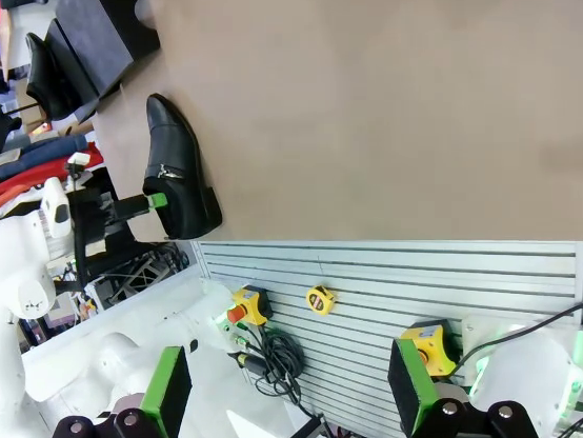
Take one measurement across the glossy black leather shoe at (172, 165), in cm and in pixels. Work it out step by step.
Physical size ≈ 10.3 cm
Edge pixels: (145, 175), (200, 157)
Apparent size = √((200 - 145)² + (175 - 157)²) = 58 px
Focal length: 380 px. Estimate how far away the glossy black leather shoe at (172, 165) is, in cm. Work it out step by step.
Depth = focal length · physical size / apparent size = 380 · 10.3 / 58 = 67.5 cm
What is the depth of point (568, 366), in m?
0.411
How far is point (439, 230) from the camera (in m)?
0.384
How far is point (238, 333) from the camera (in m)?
1.024
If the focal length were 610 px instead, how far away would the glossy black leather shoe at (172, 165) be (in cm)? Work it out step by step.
Depth = focal length · physical size / apparent size = 610 · 10.3 / 58 = 108.3 cm
